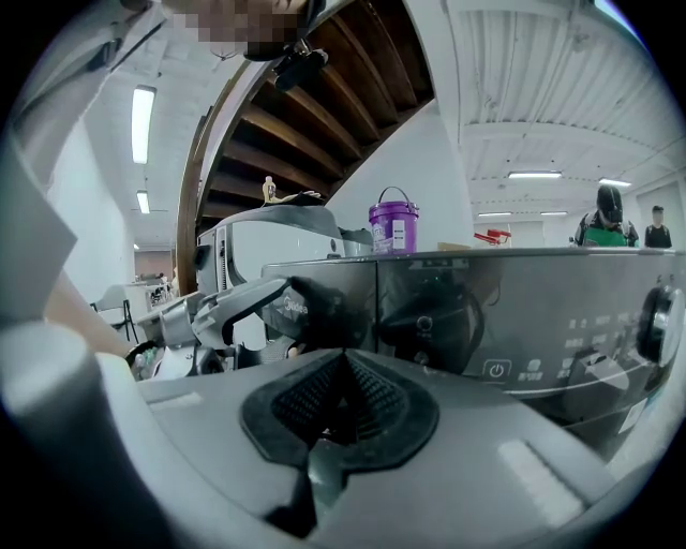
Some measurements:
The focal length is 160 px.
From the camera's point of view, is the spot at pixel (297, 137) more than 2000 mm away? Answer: no
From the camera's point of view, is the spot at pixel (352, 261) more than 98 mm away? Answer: yes
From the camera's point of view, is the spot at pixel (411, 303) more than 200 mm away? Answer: no
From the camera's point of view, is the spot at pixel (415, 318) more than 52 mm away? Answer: yes
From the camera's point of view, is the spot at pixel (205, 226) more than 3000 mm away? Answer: no
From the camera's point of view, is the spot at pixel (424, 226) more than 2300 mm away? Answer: no
